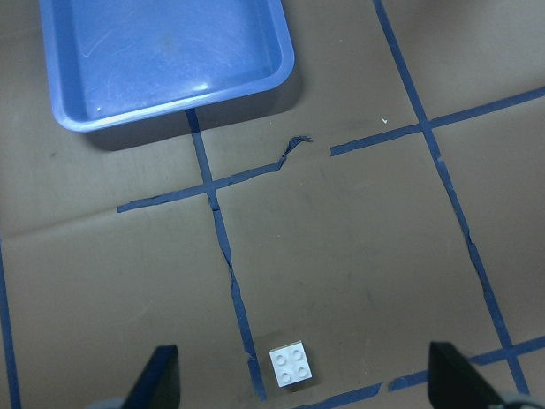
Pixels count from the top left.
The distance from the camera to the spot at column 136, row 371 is 373 millimetres.
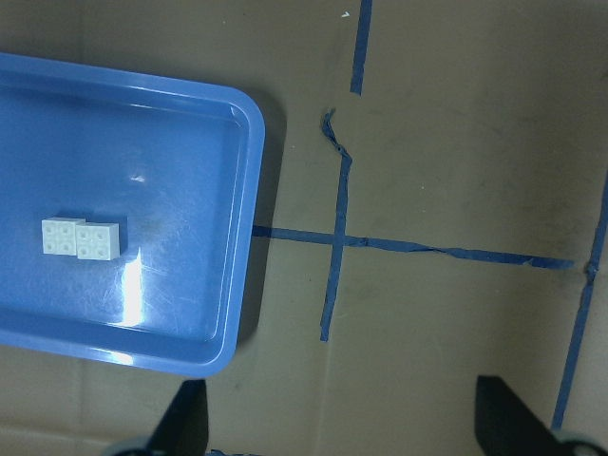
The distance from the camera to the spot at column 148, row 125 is 415 millimetres.
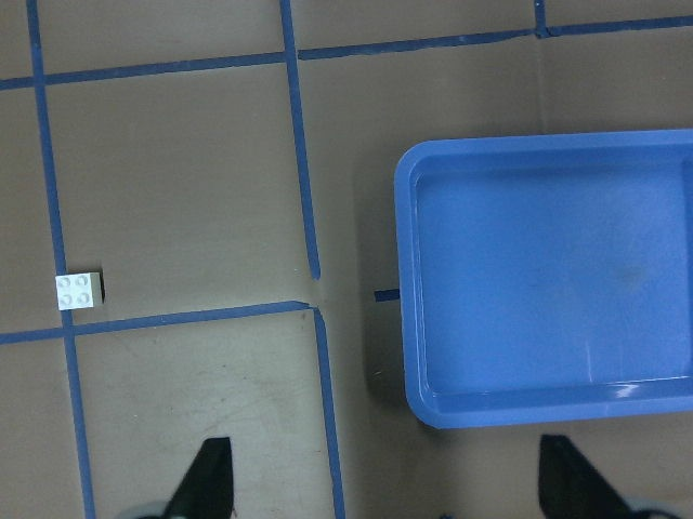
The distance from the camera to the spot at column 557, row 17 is 491 millimetres.
